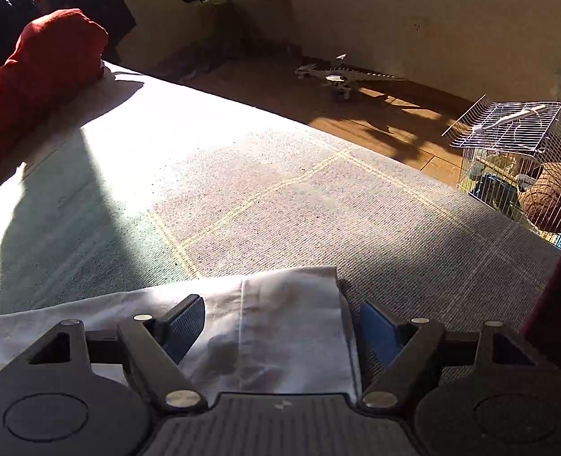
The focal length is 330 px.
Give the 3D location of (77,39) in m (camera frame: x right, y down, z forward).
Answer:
(-0.412, -0.380, 0.509)

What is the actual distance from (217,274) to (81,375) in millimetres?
129

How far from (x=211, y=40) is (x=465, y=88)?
5.188 ft

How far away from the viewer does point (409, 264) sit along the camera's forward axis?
0.599 feet

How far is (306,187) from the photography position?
22.9 centimetres

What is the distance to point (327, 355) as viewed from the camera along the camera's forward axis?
14.3 centimetres

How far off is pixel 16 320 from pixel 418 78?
1339mm

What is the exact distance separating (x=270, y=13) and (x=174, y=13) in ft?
2.516

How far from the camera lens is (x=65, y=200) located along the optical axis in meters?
0.290

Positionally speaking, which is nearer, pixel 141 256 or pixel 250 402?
pixel 250 402

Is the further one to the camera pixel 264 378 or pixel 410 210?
pixel 410 210

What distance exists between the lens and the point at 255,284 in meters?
0.174

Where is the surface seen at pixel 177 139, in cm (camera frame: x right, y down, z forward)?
(-10.0, -8.6, 30.8)

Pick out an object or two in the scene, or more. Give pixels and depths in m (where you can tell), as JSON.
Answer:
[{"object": "toy", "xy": [344, 78], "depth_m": 1.190}, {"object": "white wire cage", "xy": [538, 168]}]

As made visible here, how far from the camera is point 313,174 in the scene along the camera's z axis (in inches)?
9.51

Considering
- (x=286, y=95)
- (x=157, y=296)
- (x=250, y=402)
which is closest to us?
(x=250, y=402)

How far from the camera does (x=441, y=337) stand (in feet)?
0.268

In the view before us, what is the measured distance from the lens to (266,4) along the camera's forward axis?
1472 millimetres
